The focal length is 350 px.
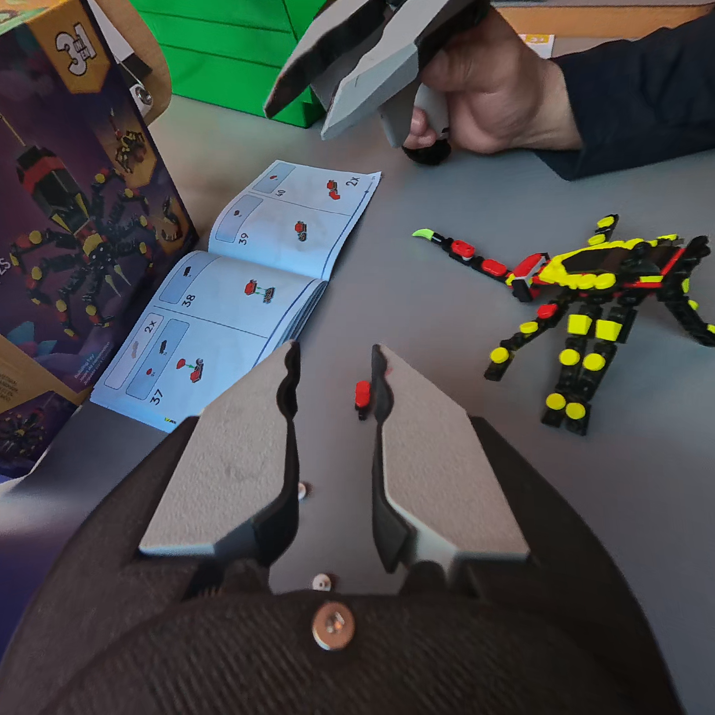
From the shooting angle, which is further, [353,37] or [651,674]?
[353,37]

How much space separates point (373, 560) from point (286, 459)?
0.105 metres

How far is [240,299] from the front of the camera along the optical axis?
0.226 meters

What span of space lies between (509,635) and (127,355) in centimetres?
24.1

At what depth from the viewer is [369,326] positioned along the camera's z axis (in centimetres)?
23.0

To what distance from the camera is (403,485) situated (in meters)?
0.074

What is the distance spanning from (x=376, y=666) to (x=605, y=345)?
0.180 m

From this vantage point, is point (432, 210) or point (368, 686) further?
point (432, 210)

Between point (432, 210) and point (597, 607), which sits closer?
point (597, 607)

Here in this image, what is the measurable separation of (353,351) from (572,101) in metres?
0.258

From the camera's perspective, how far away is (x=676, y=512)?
0.163 metres

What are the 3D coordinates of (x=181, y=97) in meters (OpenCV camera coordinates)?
(-0.216, -0.310, 0.435)

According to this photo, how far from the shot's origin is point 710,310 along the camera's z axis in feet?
0.737

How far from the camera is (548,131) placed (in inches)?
11.93

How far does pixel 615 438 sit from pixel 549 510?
144 millimetres

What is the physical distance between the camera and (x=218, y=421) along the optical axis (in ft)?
0.292

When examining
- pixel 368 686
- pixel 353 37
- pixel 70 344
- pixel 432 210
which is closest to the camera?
pixel 368 686

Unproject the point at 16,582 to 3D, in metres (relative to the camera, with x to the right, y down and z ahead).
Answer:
(-0.162, 0.107, 0.151)

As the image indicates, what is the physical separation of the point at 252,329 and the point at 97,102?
0.453 feet

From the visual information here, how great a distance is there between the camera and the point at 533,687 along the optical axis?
0.043 meters

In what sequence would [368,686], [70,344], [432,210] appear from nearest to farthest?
[368,686], [70,344], [432,210]

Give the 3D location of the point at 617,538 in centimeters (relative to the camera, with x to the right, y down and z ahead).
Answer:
(11.3, 8.0, 15.7)

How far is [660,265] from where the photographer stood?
0.163m
